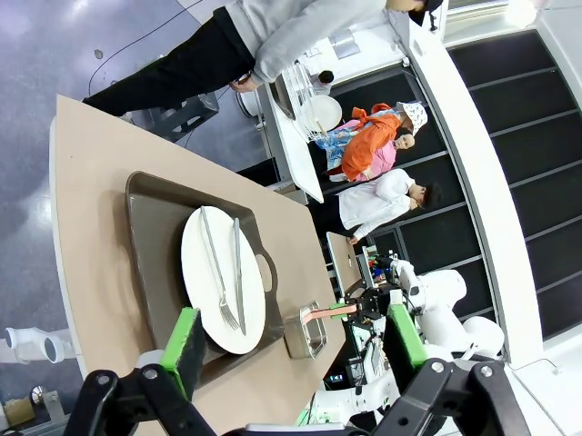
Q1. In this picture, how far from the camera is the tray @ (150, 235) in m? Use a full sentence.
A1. The range from the camera to the tray @ (150, 235) is 0.42 m.

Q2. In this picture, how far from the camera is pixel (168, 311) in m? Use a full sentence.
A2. The range from the camera to pixel (168, 311) is 0.40 m.

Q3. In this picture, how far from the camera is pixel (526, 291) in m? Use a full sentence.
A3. The range from the camera to pixel (526, 291) is 3.74 m.

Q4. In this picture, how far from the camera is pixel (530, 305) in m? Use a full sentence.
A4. The range from the camera to pixel (530, 305) is 3.69 m.

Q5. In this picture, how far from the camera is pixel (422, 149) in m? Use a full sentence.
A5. The range from the camera to pixel (422, 149) is 4.47 m.

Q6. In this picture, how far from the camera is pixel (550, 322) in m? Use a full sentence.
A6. The range from the camera to pixel (550, 322) is 3.58 m.

